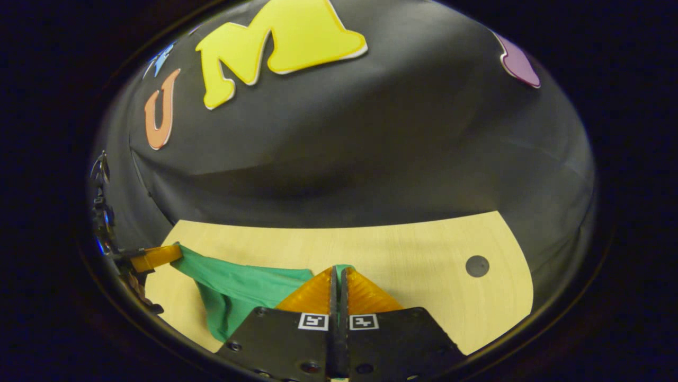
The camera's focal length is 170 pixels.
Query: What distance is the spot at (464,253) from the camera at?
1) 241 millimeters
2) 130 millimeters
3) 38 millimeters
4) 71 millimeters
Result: 1
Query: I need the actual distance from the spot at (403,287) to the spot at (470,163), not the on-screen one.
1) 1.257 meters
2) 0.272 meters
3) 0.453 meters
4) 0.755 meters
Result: 2
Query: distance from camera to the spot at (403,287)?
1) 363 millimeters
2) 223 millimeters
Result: 2
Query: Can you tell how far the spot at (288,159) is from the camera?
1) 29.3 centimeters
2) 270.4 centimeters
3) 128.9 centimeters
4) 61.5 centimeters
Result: 1
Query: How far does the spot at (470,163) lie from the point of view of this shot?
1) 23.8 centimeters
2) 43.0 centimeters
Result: 1
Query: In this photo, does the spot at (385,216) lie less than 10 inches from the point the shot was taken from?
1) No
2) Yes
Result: 1
